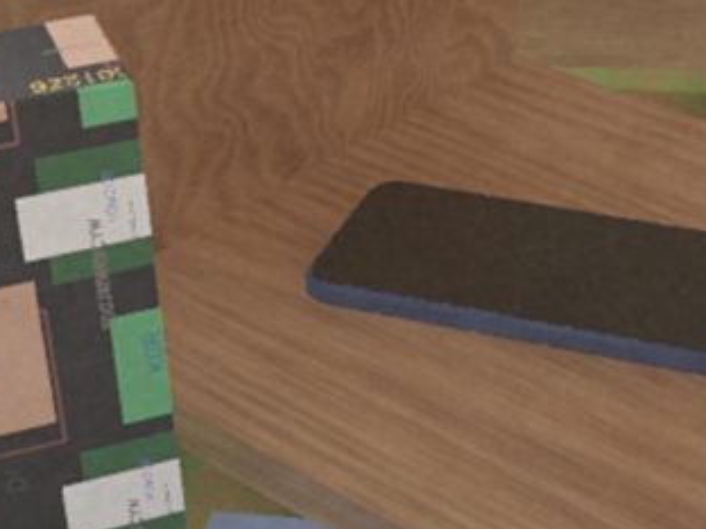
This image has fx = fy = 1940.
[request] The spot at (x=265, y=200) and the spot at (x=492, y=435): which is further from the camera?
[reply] The spot at (x=265, y=200), by depth.
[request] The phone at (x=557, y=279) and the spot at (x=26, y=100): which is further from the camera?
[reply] The phone at (x=557, y=279), by depth.
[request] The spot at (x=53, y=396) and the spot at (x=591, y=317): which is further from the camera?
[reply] The spot at (x=591, y=317), by depth.
